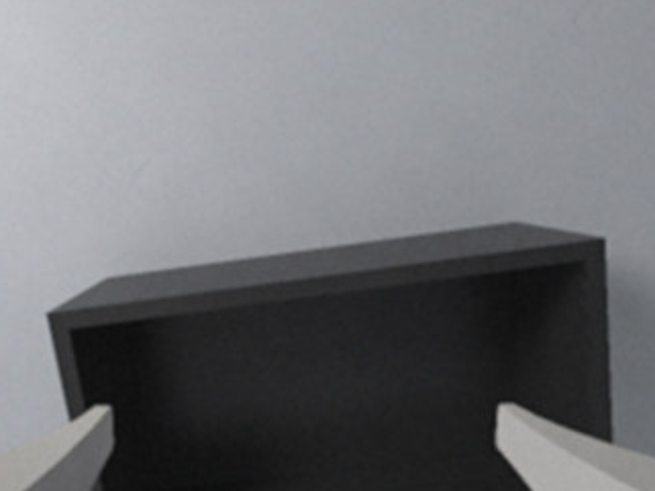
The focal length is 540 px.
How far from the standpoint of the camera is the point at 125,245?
0.25 m

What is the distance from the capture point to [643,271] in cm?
27.2

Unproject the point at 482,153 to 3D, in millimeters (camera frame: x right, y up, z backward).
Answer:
(70, 42, -257)

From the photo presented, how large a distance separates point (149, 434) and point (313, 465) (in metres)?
0.08

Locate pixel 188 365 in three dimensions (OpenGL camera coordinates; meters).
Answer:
(-0.068, -0.059, -0.254)

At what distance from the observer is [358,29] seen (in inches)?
9.65

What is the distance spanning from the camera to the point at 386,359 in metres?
0.26

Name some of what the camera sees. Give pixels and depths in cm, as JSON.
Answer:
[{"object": "bin", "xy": [337, 398], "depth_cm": 26.3}]

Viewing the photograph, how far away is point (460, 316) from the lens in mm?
263

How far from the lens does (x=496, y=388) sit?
0.27 metres

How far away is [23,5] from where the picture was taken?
0.753 feet

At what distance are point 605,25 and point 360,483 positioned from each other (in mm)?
235

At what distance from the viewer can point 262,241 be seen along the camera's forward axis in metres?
0.25
